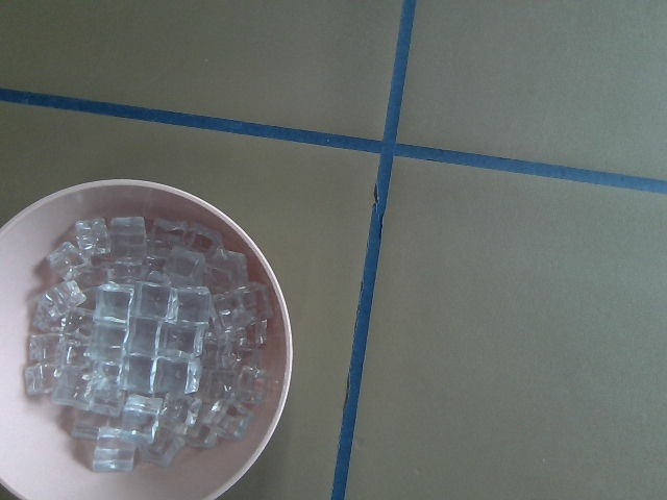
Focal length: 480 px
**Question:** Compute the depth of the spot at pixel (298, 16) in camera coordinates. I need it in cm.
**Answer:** It's 38.5 cm away.

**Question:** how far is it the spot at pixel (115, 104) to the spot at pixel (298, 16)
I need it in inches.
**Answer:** It's about 6.4 in.

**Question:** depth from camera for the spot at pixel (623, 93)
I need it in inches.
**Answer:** Estimated at 15.0 in.

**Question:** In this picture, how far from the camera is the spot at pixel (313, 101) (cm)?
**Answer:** The depth is 38.3 cm.

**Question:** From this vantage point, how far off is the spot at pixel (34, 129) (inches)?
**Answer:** Its depth is about 15.1 in.

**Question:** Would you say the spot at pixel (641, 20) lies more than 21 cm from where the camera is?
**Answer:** Yes

